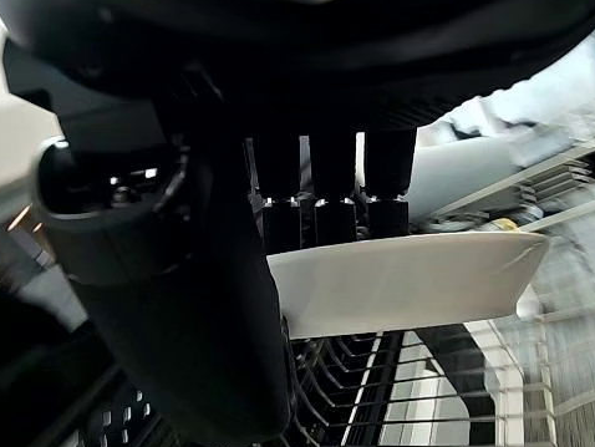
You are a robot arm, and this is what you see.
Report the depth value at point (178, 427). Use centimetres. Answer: 8.7 cm
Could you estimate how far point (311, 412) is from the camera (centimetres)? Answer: 36.0 cm
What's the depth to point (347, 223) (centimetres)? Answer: 13.8 cm
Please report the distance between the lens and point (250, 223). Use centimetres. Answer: 7.6 cm
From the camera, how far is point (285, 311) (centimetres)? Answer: 12.5 cm
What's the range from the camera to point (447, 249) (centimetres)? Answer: 12.0 cm
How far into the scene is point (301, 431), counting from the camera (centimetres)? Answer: 34.2 cm
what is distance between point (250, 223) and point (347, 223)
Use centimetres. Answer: 6.8 cm
